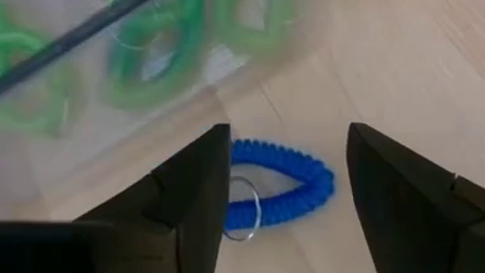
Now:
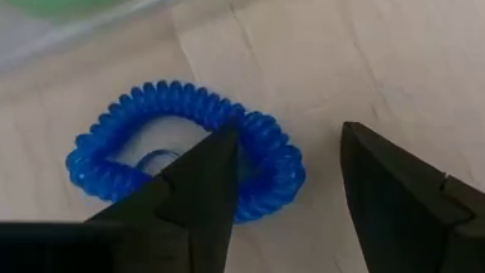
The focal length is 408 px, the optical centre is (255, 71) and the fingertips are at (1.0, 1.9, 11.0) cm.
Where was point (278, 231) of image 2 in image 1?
[316, 232]
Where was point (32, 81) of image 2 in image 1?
[129, 154]
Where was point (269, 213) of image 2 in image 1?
[303, 219]
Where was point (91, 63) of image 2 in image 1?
[167, 135]
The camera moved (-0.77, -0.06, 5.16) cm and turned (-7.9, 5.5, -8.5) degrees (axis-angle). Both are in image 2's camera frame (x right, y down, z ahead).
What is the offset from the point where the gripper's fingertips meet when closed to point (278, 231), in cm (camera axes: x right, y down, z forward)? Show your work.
Same point in image 1: (316, 232)
Lens distortion: small
Corrected for the turn = (316, 232) rotated by (7.9, -5.5, 8.5) degrees = (256, 173)
Parallax in y = 173 - 231 = -58 px
Pixels from centre = 173 - 71 = 102 px
Depth = (focal length * move down - pixels from centre * move ahead) / parallax = (408 * (-0.06) - 102 * 5.16) / (-58) = (-24.48 - 526.32) / (-58) = -550.8 / (-58) = 9.5 cm
Right of the camera = (x - centre x) * depth / focal length = (278 - 255) * 9.5 / 408 = 0.5 cm
Down from the camera = (y - centre y) * depth / focal length = (231 - 71) * 9.5 / 408 = 3.7 cm
From the fingertips = (right, down, depth) - fingertips = (0.5, 3.7, 9.5) - (1.0, 1.9, 11.0) = (-0.5, 1.8, -1.5) cm
Would the fingertips close on that exact spot? maybe
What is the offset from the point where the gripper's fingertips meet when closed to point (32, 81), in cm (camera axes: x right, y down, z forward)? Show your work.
Same point in image 1: (129, 154)
Lens distortion: small
Corrected for the turn = (129, 154) rotated by (7.9, -5.5, 8.5) degrees = (80, 76)
Parallax in x = 80 - 32 = 48 px
Pixels from centre = 80 - 255 = -175 px
Depth = (focal length * move right - pixels from centre * move ahead) / parallax = (408 * (-0.77) - (-175) * 5.16) / 48 = (-314.16 - (-903)) / 48 = 588.84 / 48 = 12.3 cm
Right of the camera = (x - centre x) * depth / focal length = (32 - 255) * 12.3 / 408 = -6.7 cm
Down from the camera = (y - centre y) * depth / focal length = (81 - 71) * 12.3 / 408 = 0.3 cm
From the fingertips = (right, down, depth) - fingertips = (-6.7, 0.3, 12.3) - (1.0, 1.9, 11.0) = (-7.7, -1.6, 1.3) cm
Would the fingertips close on that exact spot? no
